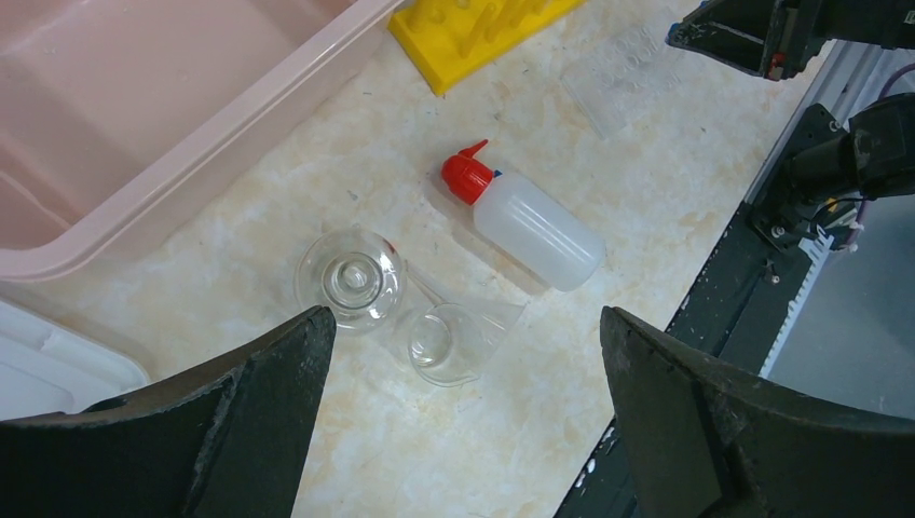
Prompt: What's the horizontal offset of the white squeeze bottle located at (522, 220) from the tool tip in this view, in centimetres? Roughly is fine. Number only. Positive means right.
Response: 5

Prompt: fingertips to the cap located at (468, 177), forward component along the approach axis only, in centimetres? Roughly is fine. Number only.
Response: 21

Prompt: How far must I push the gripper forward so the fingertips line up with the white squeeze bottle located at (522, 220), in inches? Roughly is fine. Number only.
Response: 7

